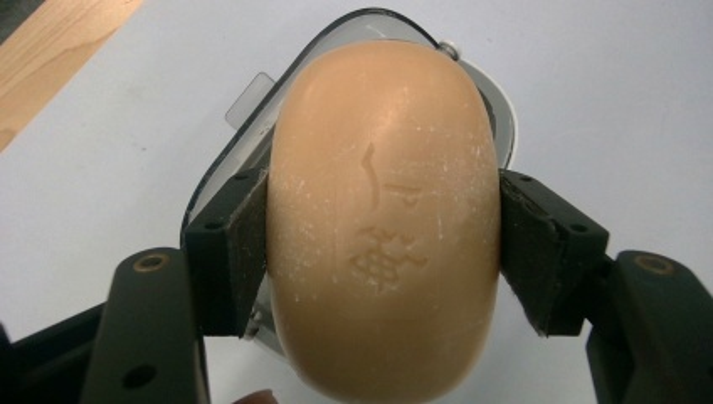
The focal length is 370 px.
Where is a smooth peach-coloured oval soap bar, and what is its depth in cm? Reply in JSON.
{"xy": [384, 194], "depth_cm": 7.9}
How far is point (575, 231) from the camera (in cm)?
7.5
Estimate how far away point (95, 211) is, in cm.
17.8
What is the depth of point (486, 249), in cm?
8.9
